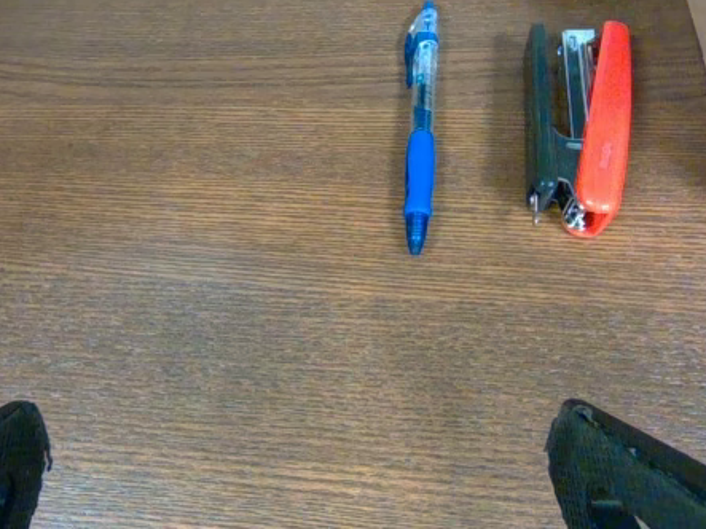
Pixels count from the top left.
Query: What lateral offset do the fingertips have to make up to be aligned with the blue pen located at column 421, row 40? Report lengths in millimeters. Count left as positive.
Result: -57
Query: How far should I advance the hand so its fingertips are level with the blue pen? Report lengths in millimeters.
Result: 198
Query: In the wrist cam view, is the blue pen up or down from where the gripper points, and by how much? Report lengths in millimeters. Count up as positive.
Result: +50
